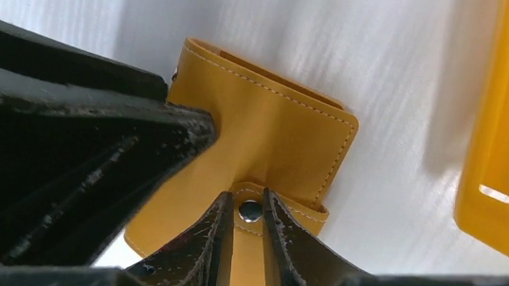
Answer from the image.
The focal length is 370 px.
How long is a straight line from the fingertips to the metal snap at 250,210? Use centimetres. Around 0.6 cm.
